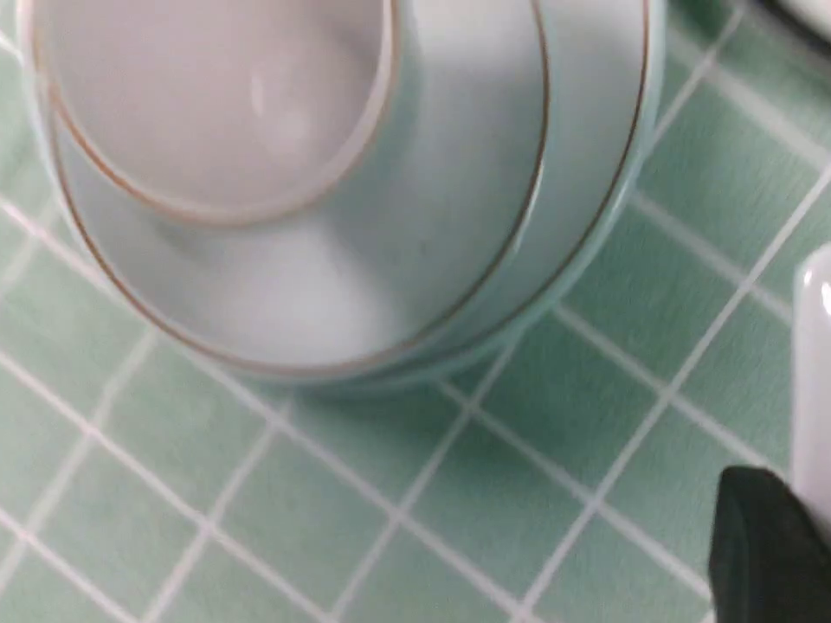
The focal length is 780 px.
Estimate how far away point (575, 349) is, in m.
0.242
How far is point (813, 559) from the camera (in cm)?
9.1
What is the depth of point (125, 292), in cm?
22.1
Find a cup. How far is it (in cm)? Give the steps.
Location: (221, 96)
Edge pixels: (54, 112), (384, 112)
Apparent size = 384 - 54 = 330 px
Real size ~ 6.9 cm
Distance = focal length * real size / apparent size = 780 * 6.9 / 330 = 16.3 cm
